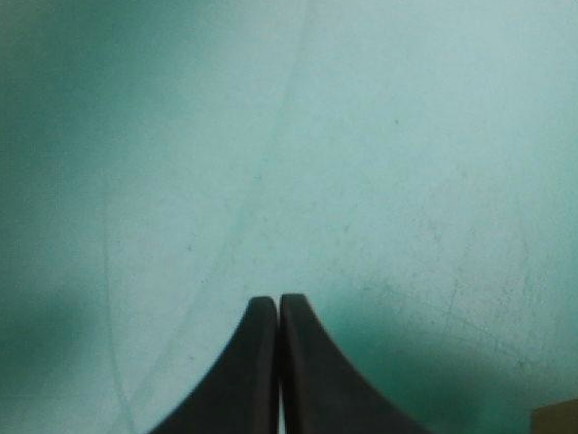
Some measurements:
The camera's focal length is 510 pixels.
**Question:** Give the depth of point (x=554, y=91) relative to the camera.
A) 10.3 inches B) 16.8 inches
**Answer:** B

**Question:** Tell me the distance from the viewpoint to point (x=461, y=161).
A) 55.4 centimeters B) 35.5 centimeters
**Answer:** B

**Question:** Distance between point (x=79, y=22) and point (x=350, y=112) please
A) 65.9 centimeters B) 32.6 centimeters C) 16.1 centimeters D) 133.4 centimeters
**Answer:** C

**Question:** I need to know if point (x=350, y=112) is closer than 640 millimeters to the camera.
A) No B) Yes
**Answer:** B

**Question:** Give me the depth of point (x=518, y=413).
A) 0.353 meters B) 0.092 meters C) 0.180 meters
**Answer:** A

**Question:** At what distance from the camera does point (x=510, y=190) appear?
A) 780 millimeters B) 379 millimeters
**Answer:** B

